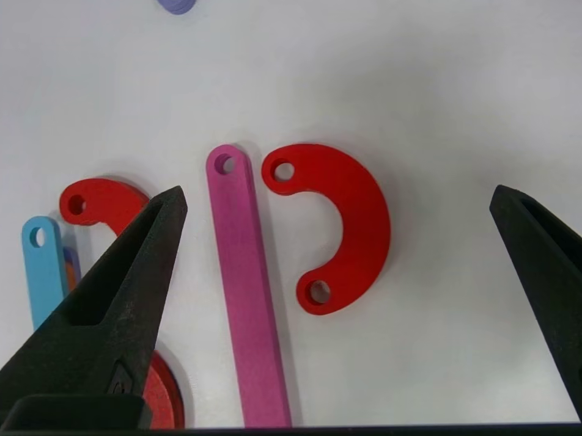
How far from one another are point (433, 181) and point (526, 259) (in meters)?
0.055

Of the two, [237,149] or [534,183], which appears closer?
[534,183]

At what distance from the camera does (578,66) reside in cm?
13.3

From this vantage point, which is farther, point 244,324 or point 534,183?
point 244,324

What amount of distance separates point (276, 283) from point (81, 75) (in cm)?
14.5

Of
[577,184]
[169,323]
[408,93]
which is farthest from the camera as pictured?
[169,323]

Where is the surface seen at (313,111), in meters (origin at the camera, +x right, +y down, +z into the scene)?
(0.009, -0.044, 0.162)

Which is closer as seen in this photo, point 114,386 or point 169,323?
point 114,386

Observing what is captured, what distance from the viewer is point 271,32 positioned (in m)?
0.171

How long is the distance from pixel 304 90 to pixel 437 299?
9.9cm

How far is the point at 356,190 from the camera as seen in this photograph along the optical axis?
14.9 centimetres

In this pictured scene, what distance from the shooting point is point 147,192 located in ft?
0.608

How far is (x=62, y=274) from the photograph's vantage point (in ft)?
0.607

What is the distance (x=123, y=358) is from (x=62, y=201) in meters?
0.138

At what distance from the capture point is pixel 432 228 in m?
0.145

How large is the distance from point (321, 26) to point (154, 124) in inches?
3.44

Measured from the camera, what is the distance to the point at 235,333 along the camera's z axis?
0.161m

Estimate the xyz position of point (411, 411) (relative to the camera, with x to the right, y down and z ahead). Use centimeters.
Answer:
(4.5, 7.2, 14.4)

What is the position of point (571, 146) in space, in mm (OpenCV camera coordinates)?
(98, -25, 132)

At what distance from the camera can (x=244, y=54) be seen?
17.4 centimetres

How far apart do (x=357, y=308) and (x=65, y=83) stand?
18.2cm

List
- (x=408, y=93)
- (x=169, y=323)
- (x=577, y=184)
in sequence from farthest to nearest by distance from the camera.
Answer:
(x=169, y=323) > (x=408, y=93) > (x=577, y=184)

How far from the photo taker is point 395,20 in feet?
0.505
